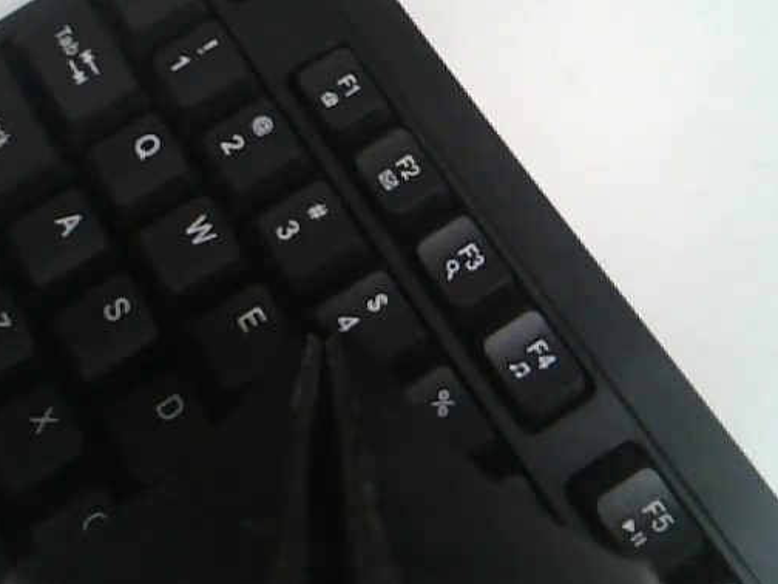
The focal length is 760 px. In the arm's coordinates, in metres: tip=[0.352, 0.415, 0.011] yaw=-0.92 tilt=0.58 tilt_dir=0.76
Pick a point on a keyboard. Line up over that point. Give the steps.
Keyboard: at (209, 153)
Where the gripper would land: (323, 428)
Error right in the picture ≈ -0.021 m
Error up in the picture ≈ 0.048 m
Picture right, in the arm's axes = (cos(yaw), sin(yaw)) = (cos(-0.92), sin(-0.92)) = (0.606, -0.796)
Picture up, in the arm's axes = (-sin(yaw), cos(yaw)) = (0.796, 0.606)
Move = error right * picture right + error up * picture up = -0.021 * (0.606, -0.796) + 0.048 * (0.796, 0.606) = (0.025, 0.046) m
Target = tip + move = (0.352, 0.415) + (0.025, 0.046) = (0.377, 0.461) m
Distance to move = sqrt(0.025^2 + 0.046^2) = 0.052 m
Already lined up (within 0.02 m)? 0.052 >= 0.02, so no
